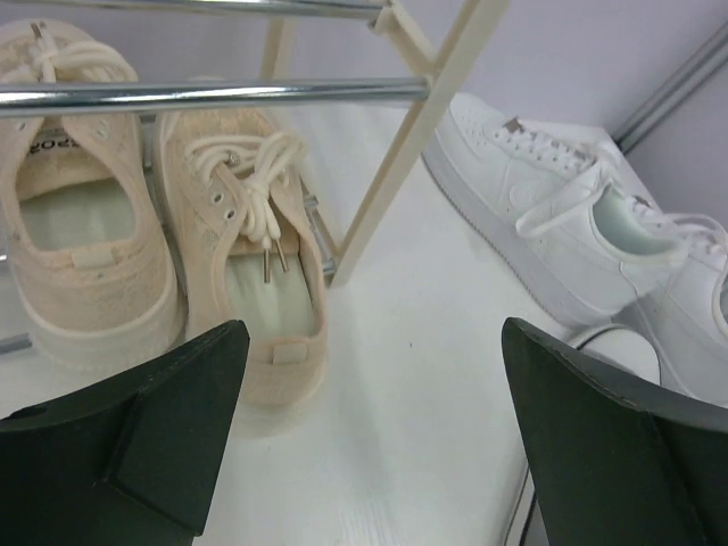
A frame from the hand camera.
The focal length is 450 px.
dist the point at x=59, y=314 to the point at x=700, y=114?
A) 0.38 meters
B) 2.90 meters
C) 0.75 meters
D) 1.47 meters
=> C) 0.75 meters
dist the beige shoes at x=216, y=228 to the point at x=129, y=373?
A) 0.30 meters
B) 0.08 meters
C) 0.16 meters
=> C) 0.16 meters
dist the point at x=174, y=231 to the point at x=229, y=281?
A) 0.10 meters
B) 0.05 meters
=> B) 0.05 meters
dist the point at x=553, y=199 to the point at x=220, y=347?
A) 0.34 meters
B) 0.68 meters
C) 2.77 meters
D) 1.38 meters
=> A) 0.34 meters
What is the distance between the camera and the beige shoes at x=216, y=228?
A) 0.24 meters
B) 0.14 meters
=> A) 0.24 meters
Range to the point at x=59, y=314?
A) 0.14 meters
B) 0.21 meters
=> B) 0.21 meters
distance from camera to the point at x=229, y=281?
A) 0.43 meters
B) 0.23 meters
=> B) 0.23 meters
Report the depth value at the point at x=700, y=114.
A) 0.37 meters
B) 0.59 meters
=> B) 0.59 meters
